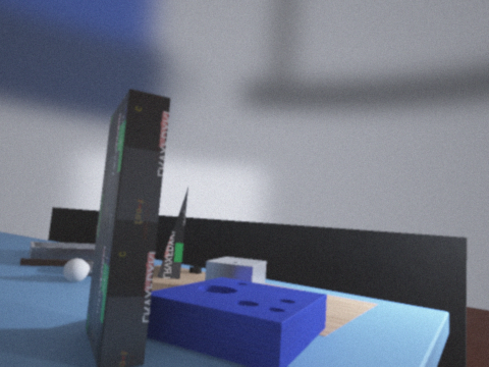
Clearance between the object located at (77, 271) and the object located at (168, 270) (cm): 9
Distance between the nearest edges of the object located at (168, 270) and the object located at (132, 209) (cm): 25
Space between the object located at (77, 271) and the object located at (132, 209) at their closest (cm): 19
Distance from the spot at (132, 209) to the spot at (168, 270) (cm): 35
